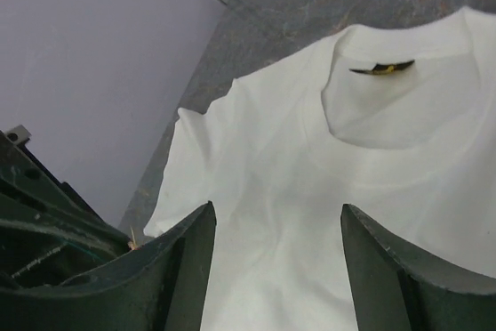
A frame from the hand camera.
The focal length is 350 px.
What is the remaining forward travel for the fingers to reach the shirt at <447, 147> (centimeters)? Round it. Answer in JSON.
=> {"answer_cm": 6}
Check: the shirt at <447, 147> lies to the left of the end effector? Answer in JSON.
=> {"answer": false}
